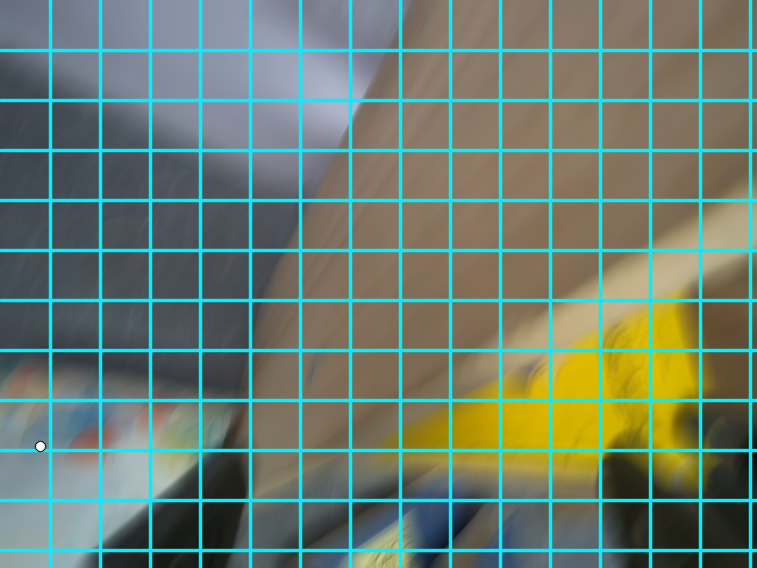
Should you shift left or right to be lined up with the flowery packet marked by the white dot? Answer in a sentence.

To line up with the flowery packet marked by the white dot, the gripper must shift left.

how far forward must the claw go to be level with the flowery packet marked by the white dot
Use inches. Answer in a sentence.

In the pointing direction, the distance still to close between the jaws and the flowery packet marked by the white dot is 2.9 inches.

